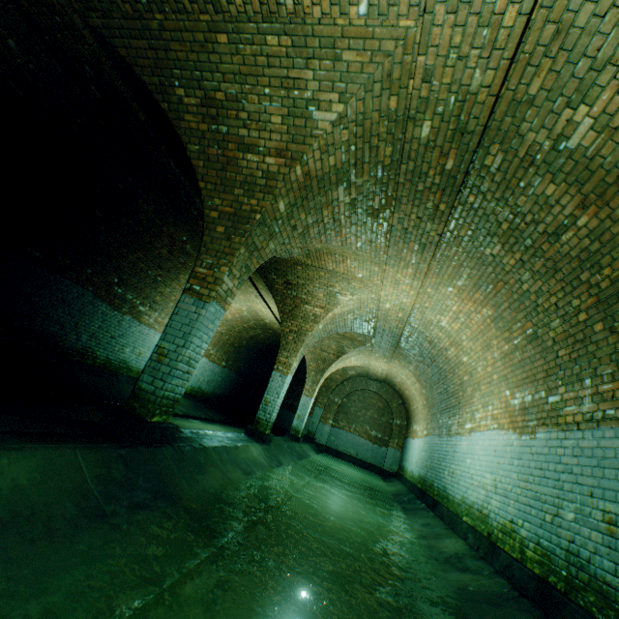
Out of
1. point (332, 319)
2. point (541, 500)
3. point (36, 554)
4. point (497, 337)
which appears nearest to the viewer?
point (36, 554)

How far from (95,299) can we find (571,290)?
9707mm

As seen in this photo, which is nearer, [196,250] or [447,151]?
[447,151]

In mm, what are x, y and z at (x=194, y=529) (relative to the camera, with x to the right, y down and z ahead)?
(-1025, 1968, 2768)

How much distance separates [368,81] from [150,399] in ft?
14.3

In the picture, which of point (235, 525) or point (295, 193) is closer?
point (235, 525)

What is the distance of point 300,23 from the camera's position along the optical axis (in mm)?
3117

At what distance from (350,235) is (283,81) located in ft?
8.75

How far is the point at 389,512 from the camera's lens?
721cm

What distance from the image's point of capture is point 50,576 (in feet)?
5.32

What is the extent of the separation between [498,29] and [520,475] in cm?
517

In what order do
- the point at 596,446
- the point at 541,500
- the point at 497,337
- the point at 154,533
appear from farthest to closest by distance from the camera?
the point at 497,337
the point at 541,500
the point at 596,446
the point at 154,533

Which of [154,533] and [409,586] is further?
[409,586]

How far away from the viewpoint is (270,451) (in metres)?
7.71

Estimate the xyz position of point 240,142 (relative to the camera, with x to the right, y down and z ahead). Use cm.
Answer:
(-92, -222, 412)

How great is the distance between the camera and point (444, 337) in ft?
25.7

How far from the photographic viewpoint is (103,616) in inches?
60.7

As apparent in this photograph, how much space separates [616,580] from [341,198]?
4.94 meters

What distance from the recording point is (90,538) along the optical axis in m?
2.02

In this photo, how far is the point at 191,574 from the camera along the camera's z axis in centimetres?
226

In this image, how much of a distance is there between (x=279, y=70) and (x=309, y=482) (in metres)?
8.34

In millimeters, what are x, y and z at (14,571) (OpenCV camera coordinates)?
(-1469, 1305, 1544)

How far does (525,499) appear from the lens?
4.07 metres
